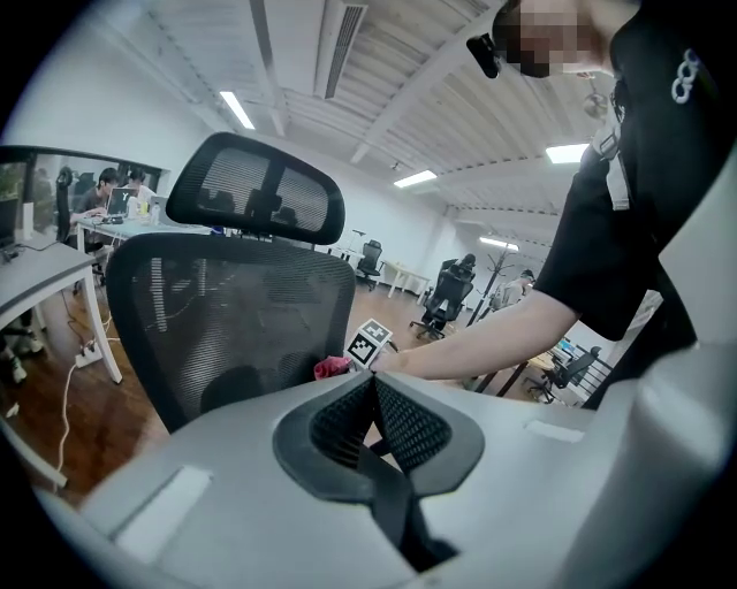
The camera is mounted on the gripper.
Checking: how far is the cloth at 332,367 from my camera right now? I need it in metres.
0.40 m
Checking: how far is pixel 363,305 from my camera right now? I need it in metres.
2.97 m
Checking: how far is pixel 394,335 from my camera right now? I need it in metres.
2.34 m
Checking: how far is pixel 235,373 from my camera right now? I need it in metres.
0.24 m
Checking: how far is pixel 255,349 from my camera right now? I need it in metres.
0.27 m
